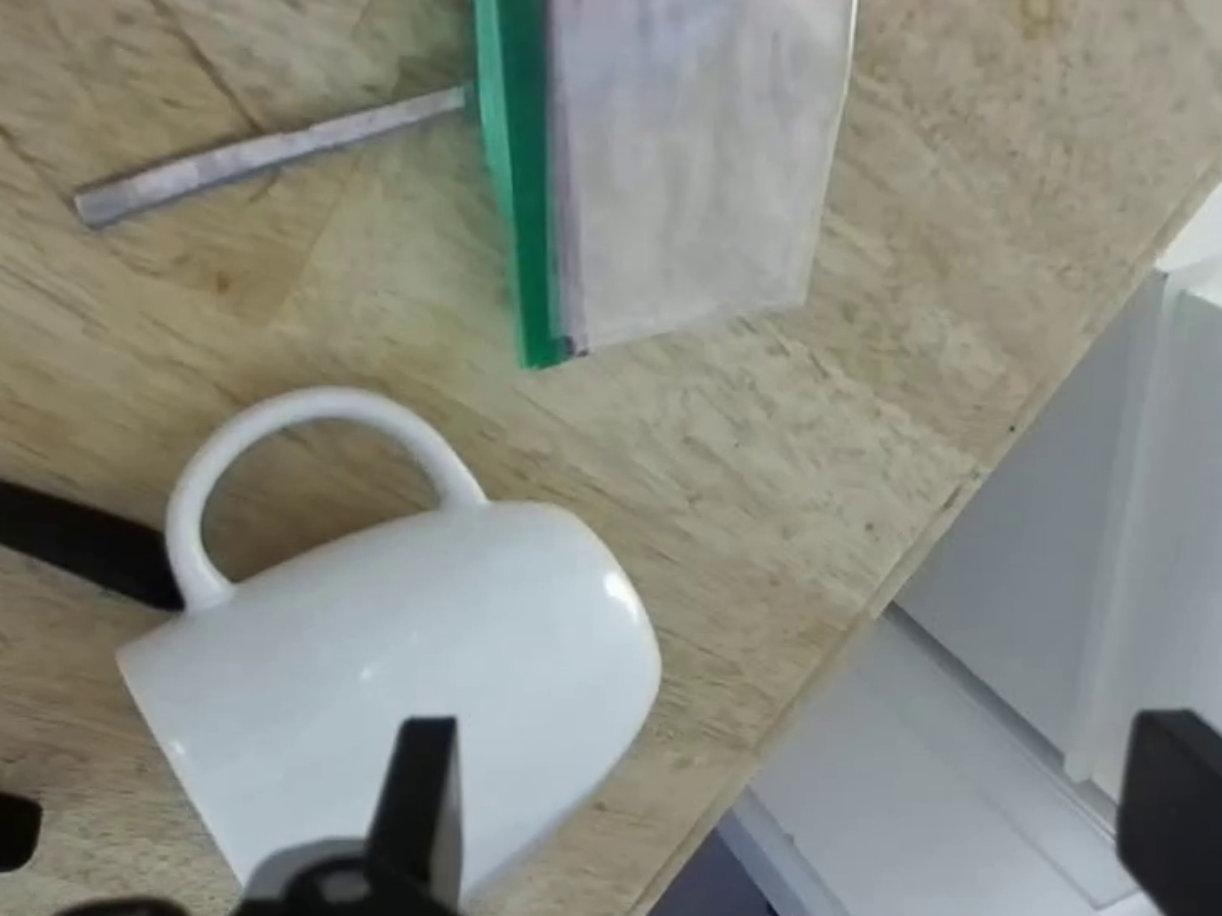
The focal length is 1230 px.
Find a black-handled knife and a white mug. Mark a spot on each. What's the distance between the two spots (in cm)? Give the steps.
Black-handled knife: pixel (84, 540), depth ≈ 28.4 cm
White mug: pixel (464, 615), depth ≈ 27.2 cm
Difference across the image ≈ 9.0 cm
Depth difference = 28.4 - 27.2 = 1.2 cm
Total distance = sqrt(difference across the image^2 + depth difference^2) = sqrt(9.0^2 + 1.2^2) = 9.1 cm
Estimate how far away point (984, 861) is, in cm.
66.1
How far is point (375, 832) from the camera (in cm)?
12.8
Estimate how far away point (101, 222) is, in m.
0.257
